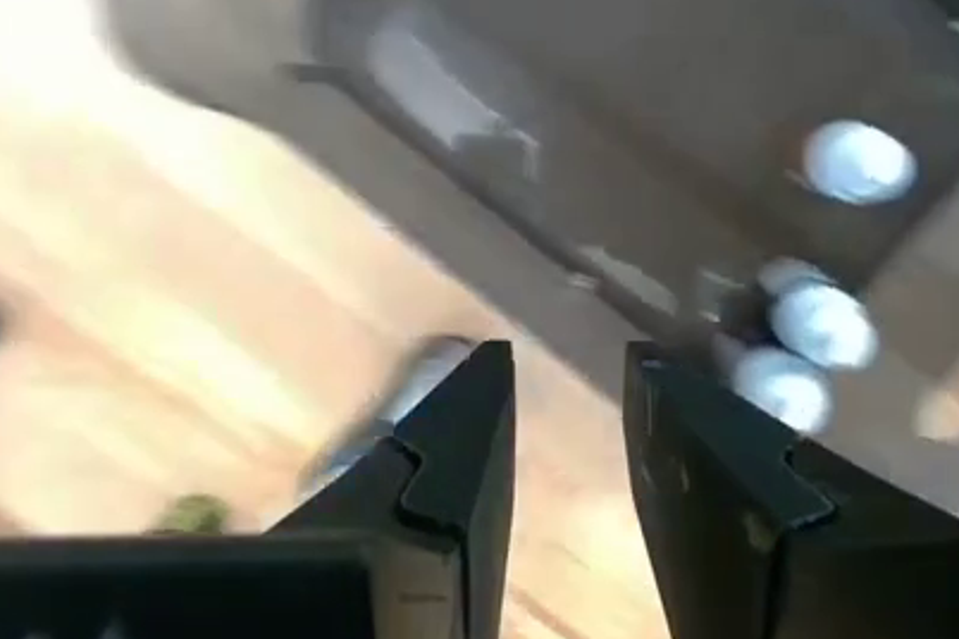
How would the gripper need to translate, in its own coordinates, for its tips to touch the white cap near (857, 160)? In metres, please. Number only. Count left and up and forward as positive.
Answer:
-0.067, 0.013, 0.068
